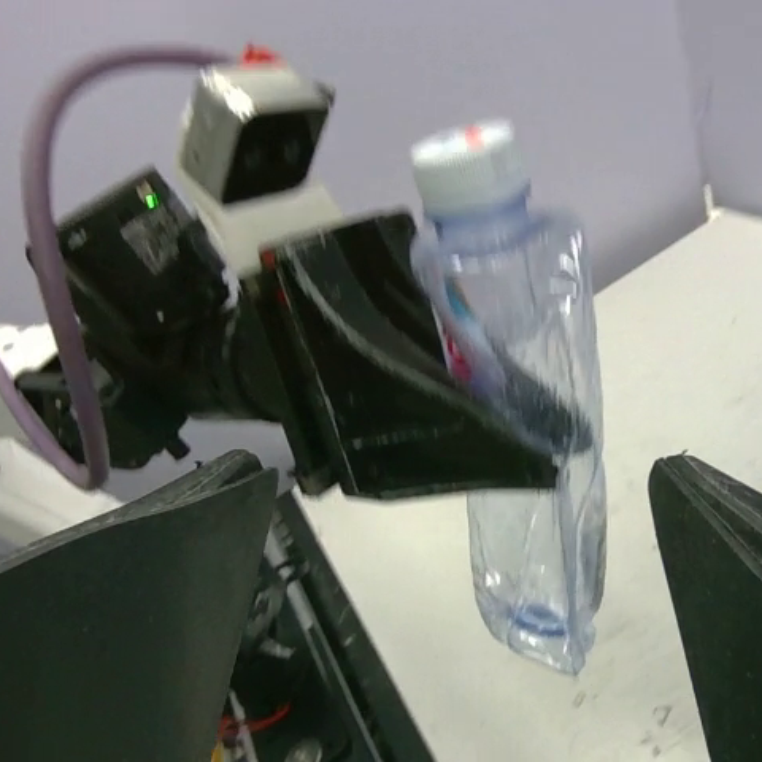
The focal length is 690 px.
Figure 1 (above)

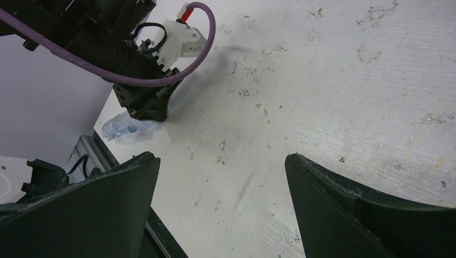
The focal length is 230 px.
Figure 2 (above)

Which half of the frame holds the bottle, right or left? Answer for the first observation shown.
Right.
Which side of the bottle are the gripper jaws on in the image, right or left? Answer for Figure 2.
Right.
